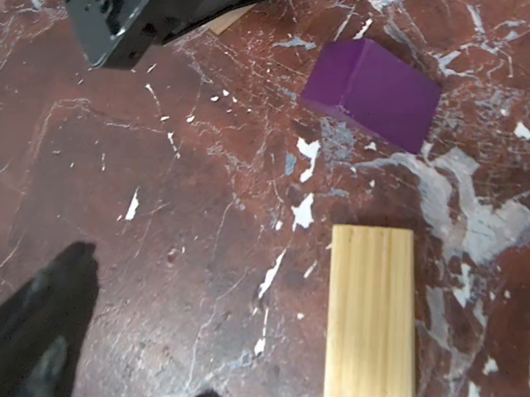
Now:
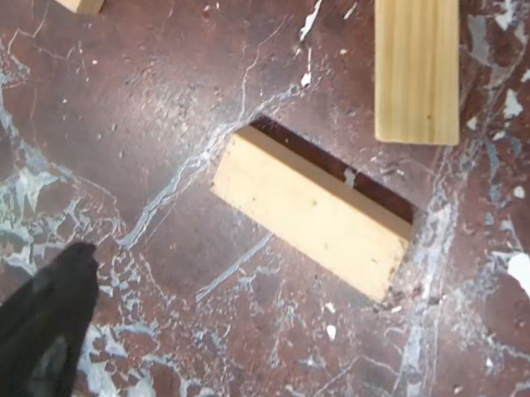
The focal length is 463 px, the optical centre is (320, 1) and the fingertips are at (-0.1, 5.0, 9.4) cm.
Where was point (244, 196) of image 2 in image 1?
out of view
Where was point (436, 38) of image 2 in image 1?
[389, 315]
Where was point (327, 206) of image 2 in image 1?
out of view
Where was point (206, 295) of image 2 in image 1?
out of view
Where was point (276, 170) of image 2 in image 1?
out of view
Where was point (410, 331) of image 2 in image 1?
out of view
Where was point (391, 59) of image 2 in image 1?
[343, 335]
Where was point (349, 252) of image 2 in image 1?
out of view
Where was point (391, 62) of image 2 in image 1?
[343, 338]
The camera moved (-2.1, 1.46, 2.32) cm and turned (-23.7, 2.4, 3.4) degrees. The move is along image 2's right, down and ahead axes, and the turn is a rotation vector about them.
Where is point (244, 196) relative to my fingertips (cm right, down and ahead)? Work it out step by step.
In image 1: out of view, so can't triangulate
Depth by eye ~ 17.9 cm
Right of the camera ~ -3.0 cm
Down from the camera ~ 7.0 cm
Offset = (right, down, depth) - fingertips = (-3.0, 7.0, 17.9) - (-0.1, 5.0, 9.4) = (-2.9, 2.0, 8.5) cm
Would closing now pinch that exact spot? no
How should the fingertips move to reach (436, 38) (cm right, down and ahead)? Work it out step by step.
In image 1: (389, 315)
Lens distortion: small
Corrected for the turn = (389, 315) rotated by (23.7, -2.4, -3.4) degrees = (370, 82)
Parallax in x = 370 - 436 = -66 px
Pixels from centre = 370 - 320 = 50 px
Depth = (focal length * move right - pixels from centre * move ahead) / parallax = (463 * (-2.1) - 50 * 2.32) / (-66) = (-972.3 - 116) / (-66) = -1088.3 / (-66) = 16.5 cm
Right of the camera = (x - centre x) * depth / focal length = (436 - 320) * 16.5 / 463 = 4.1 cm
Down from the camera = (y - centre y) * depth / focal length = (38 - 1) * 16.5 / 463 = 1.3 cm
Offset = (right, down, depth) - fingertips = (4.1, 1.3, 16.5) - (-0.1, 5.0, 9.4) = (4.2, -3.7, 7.1) cm
Would closing now pinch that exact spot? no
